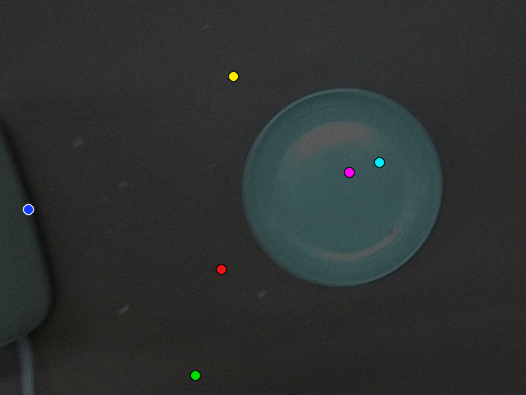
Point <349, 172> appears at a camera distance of 23 inches.
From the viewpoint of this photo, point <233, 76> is 23 inches away.
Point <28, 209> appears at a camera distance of 24 inches.
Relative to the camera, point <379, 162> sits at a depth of 23 inches.
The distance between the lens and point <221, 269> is 24 inches.
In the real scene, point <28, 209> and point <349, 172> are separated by 13 inches, point to point.
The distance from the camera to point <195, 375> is 24 inches.
